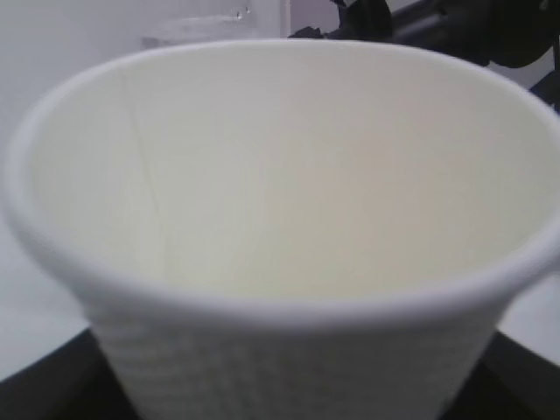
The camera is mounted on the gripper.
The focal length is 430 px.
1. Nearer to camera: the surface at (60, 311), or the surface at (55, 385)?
surface at (55, 385)
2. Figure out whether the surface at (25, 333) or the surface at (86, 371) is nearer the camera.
surface at (86, 371)
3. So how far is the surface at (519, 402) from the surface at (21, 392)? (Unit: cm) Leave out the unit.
8
